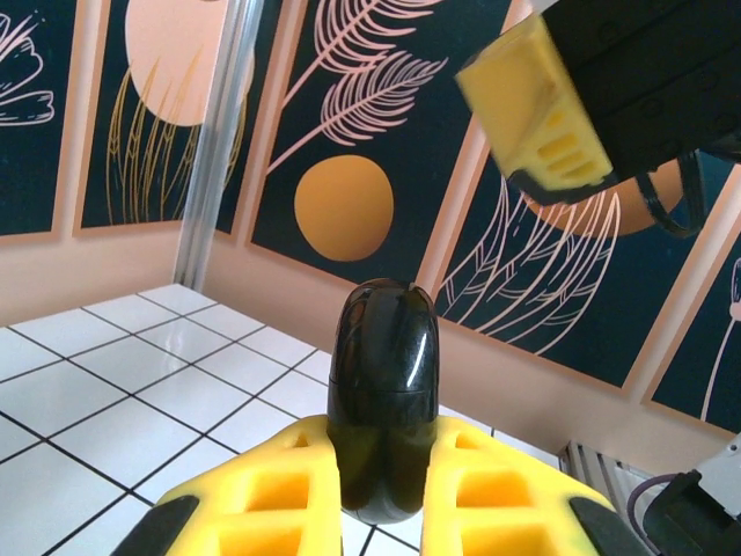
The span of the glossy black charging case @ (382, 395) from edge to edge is 2.0 cm.
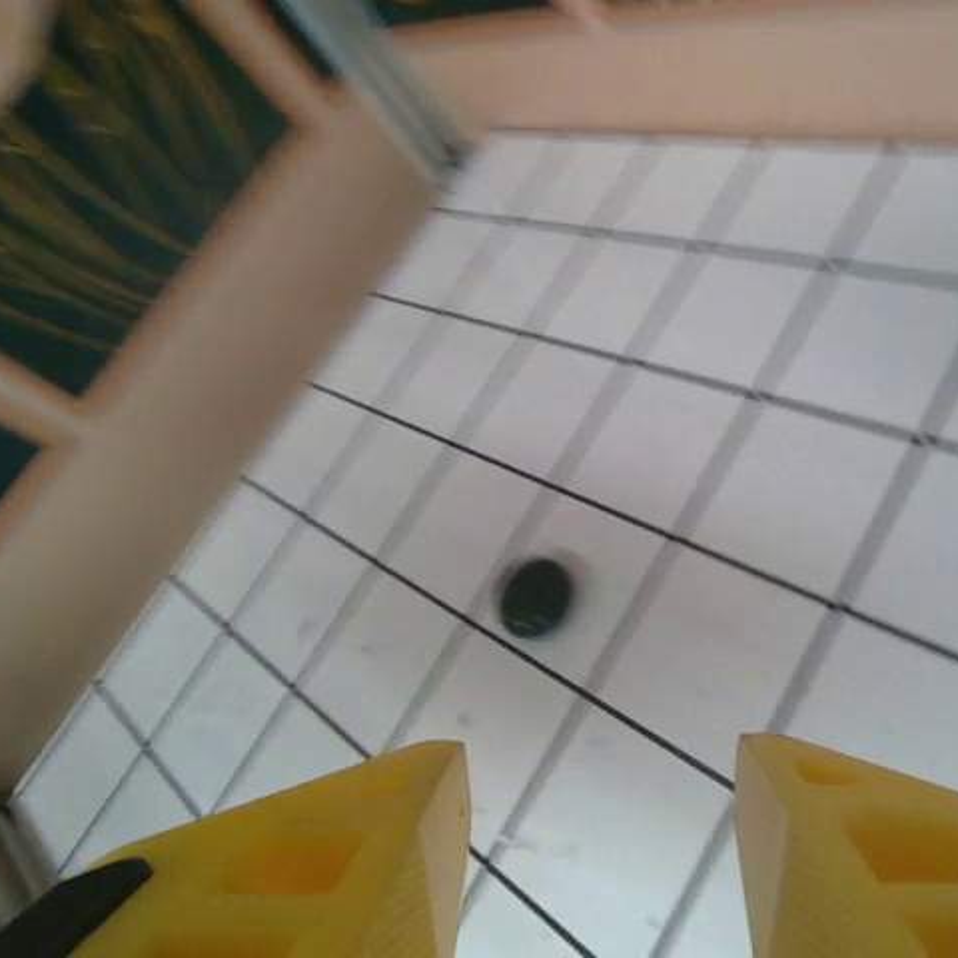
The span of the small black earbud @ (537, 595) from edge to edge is 4.8 cm.
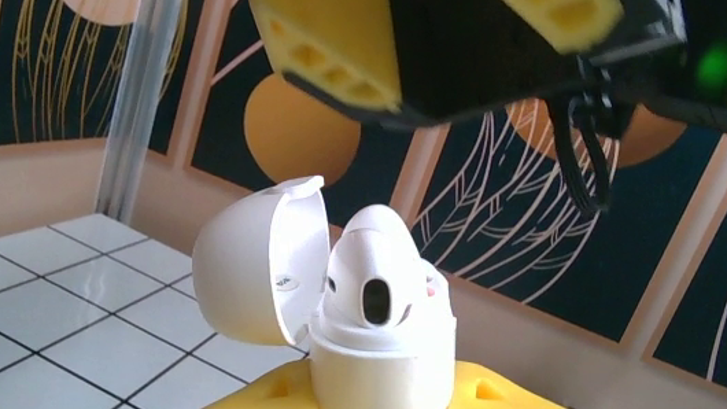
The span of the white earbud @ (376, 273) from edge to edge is 1.4 cm.
